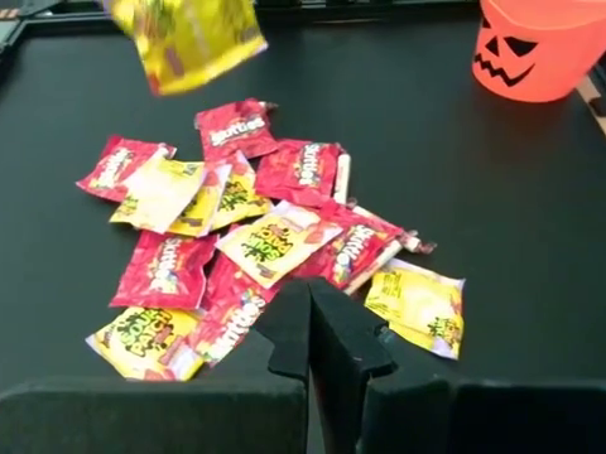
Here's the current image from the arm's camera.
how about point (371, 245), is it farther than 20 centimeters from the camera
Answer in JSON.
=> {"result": true}
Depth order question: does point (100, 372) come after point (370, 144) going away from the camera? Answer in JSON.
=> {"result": false}
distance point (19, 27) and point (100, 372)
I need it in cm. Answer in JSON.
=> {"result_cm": 54.1}
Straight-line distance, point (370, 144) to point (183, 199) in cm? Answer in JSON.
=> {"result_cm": 20.0}
